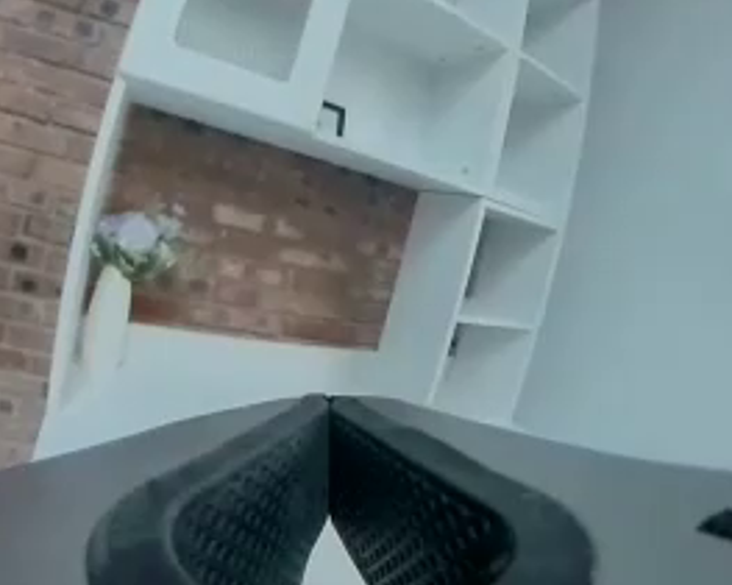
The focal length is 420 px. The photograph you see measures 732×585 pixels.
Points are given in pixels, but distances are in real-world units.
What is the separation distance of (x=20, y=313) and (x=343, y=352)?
0.724 m

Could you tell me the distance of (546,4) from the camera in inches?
37.69

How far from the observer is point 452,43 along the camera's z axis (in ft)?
2.611

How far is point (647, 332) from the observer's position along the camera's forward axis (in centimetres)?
111.5

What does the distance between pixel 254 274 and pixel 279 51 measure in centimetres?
53.3

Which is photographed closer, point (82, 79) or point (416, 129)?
point (82, 79)

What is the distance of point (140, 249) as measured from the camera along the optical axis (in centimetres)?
64.5

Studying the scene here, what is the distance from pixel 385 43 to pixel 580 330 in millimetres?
1033

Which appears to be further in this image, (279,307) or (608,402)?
(608,402)

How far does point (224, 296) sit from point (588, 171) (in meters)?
1.178

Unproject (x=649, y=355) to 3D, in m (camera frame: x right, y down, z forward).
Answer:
(0.792, 0.206, 1.106)

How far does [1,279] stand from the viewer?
2.225 ft

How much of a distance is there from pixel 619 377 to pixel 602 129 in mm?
772

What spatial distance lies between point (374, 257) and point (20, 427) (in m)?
0.939

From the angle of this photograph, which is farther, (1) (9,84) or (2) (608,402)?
(2) (608,402)

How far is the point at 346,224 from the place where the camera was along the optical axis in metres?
1.028

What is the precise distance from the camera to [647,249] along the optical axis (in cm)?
111.9

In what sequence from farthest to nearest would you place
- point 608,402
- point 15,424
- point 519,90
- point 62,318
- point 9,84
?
1. point 608,402
2. point 519,90
3. point 15,424
4. point 9,84
5. point 62,318

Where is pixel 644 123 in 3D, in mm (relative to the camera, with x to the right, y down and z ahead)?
(872, -472, 1109)

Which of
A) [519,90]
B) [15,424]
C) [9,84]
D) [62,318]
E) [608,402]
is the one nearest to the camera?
[62,318]

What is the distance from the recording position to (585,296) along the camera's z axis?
4.200ft

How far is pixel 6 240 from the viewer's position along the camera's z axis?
66.3 centimetres

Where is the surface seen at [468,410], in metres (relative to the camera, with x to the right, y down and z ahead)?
(0.276, 0.323, 1.154)
